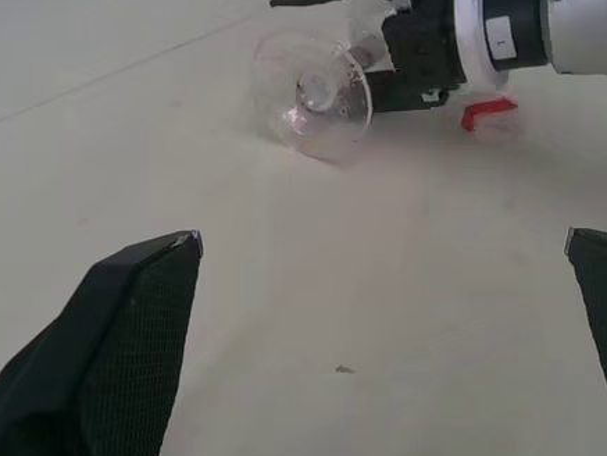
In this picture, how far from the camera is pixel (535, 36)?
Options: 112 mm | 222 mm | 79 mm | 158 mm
222 mm
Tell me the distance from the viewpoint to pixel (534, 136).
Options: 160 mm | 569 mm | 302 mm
302 mm
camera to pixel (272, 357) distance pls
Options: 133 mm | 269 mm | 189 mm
189 mm
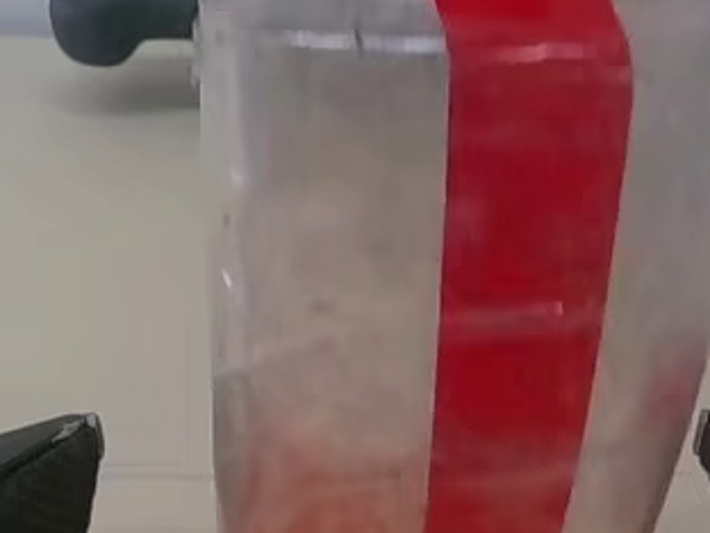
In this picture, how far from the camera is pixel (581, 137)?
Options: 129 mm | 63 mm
63 mm
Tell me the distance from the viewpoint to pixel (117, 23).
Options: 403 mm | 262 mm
403 mm
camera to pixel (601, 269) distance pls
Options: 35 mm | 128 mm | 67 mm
67 mm
